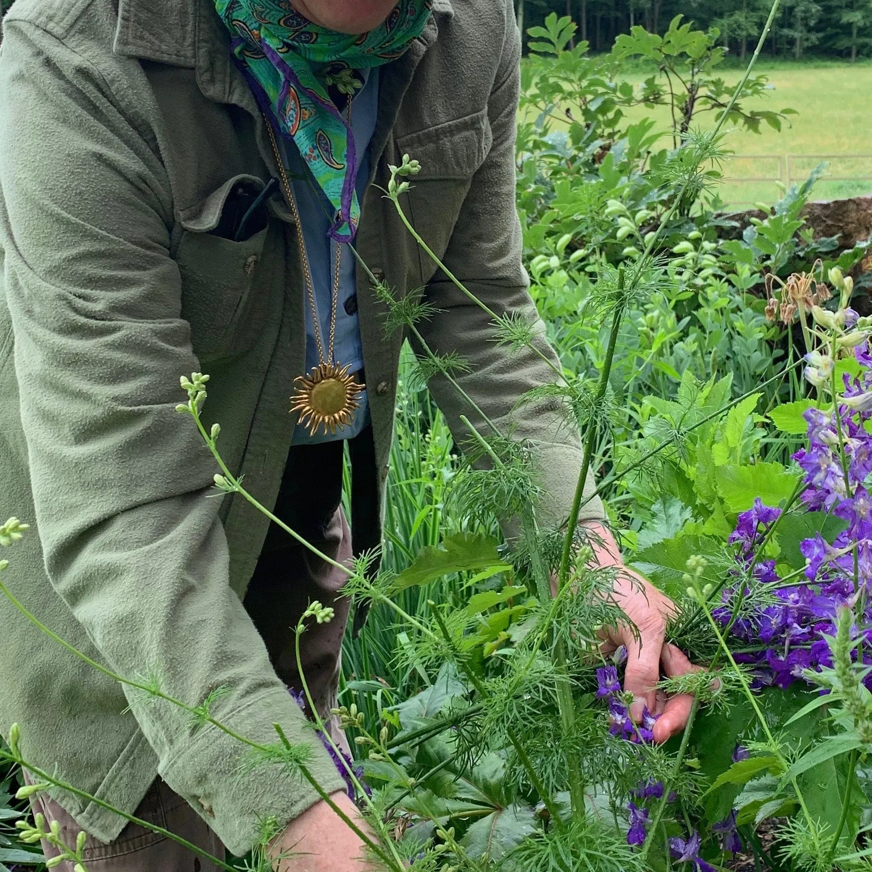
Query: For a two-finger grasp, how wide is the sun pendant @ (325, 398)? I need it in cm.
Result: I'd put it at 7 centimeters.
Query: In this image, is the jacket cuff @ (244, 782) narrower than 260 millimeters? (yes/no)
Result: yes
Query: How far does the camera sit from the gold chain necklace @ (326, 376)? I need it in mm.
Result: I'd estimate 1506 millimeters.
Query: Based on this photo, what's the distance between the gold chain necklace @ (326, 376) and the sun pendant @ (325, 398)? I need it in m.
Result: Straight line: 0.02 meters.
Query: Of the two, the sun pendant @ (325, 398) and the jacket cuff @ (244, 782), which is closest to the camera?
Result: It's the jacket cuff.
